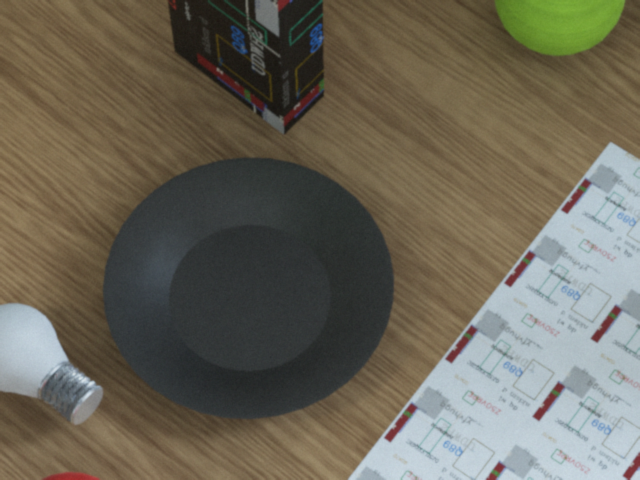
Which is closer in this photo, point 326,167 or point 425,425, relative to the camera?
point 425,425

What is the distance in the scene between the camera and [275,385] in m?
1.132

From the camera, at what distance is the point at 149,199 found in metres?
1.176

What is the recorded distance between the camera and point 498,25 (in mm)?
1253

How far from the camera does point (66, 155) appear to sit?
1.213 m

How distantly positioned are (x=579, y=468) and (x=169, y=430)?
0.227 m

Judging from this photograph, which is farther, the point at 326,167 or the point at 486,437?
the point at 326,167

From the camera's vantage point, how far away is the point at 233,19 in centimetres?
114.9

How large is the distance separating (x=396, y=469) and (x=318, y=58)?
24.4cm

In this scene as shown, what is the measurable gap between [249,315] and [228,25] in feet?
0.542

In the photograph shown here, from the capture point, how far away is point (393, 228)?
3.900ft

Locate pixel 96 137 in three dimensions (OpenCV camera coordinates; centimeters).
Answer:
(-13.3, -6.1, 121.9)

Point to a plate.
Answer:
(248,288)

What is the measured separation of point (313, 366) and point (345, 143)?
0.151m

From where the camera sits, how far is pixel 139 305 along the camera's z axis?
1154 millimetres

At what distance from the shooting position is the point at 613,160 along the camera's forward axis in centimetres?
120.8

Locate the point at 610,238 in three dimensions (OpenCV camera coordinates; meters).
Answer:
(0.168, -0.001, 1.184)
